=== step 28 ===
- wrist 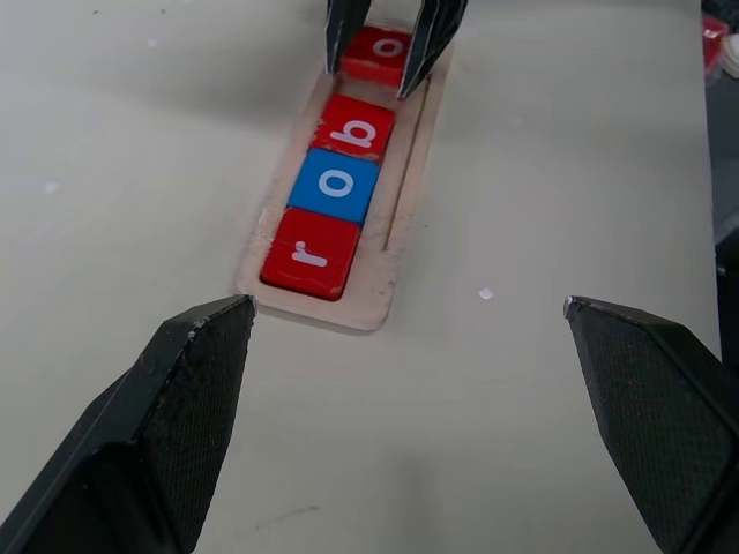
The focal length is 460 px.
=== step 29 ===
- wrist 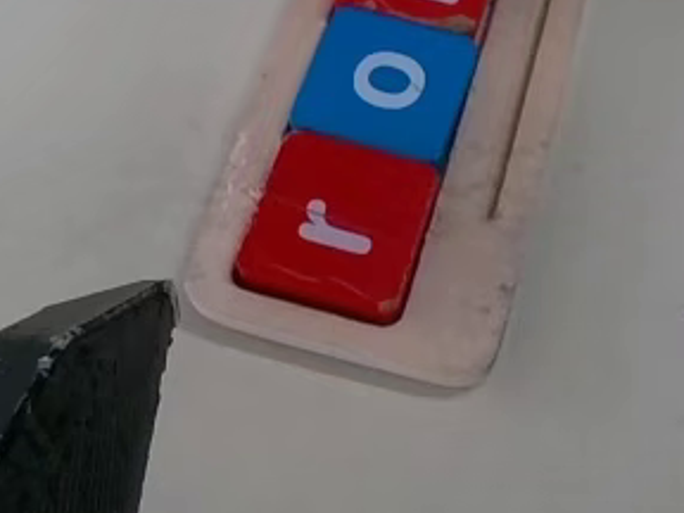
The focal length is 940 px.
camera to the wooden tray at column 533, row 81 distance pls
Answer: Approximately 18.9 cm.
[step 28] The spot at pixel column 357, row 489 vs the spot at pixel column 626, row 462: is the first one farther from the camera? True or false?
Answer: True.
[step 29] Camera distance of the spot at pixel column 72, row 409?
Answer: Approximately 7.6 cm.
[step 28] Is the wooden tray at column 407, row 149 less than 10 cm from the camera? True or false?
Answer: False.
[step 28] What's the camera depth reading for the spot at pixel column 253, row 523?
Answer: Approximately 13.9 cm.
